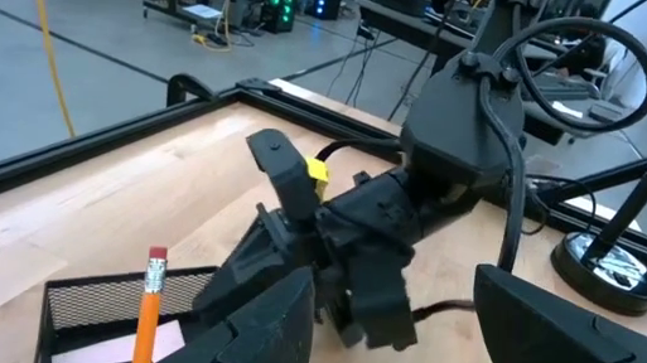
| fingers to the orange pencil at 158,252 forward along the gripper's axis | 2.2 in |
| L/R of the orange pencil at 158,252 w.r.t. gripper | left |
